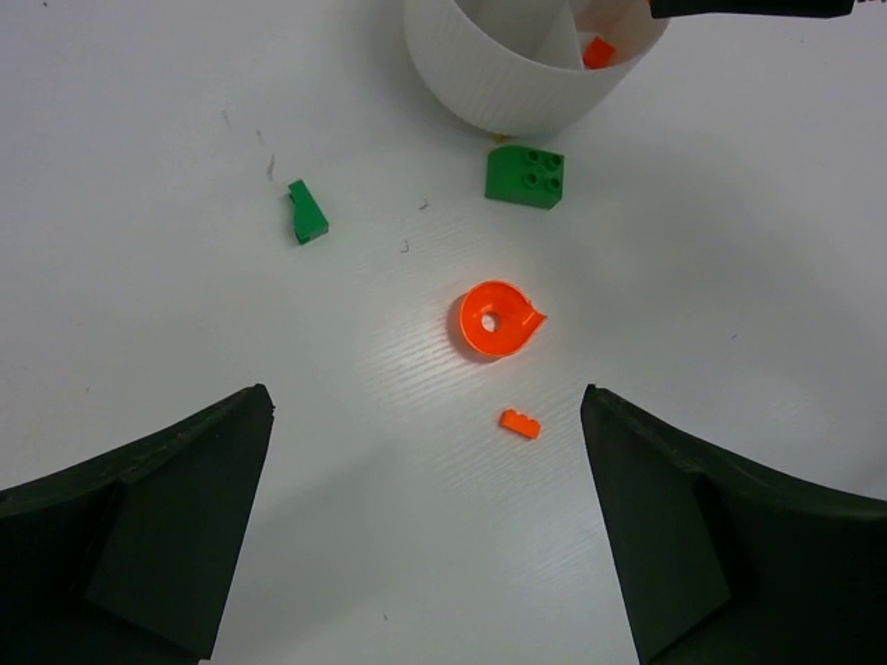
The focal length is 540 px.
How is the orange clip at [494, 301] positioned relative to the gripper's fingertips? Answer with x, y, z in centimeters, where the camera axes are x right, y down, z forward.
(3.5, -3.9, 19.2)
